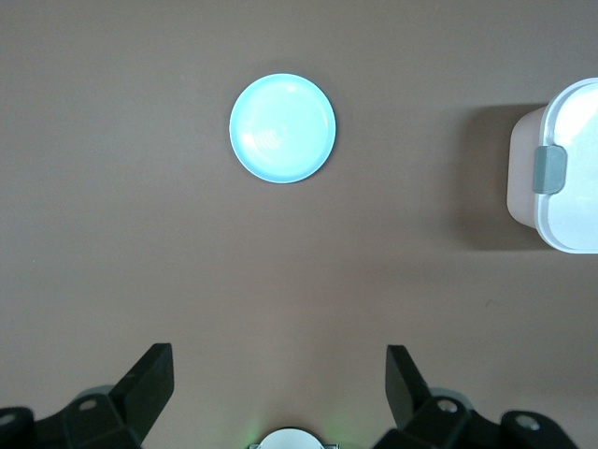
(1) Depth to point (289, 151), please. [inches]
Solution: 25.4 in from the camera.
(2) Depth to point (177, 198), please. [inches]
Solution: 26.6 in from the camera.
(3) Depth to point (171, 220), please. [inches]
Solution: 26.9 in from the camera.
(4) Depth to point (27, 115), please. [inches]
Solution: 26.0 in from the camera.
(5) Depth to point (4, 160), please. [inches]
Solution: 26.7 in from the camera.
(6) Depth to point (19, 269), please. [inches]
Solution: 28.0 in from the camera.
